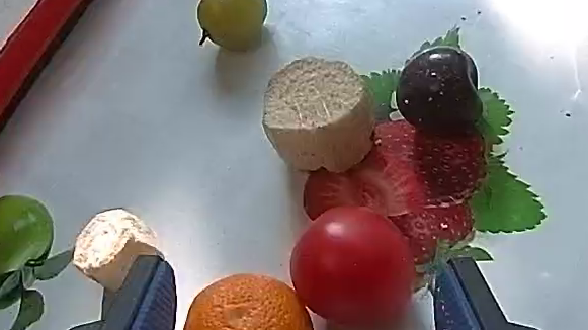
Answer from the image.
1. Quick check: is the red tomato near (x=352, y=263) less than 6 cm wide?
Yes
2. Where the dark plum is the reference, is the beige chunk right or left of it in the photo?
Left
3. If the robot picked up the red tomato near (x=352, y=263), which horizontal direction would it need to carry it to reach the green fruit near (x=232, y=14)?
Left
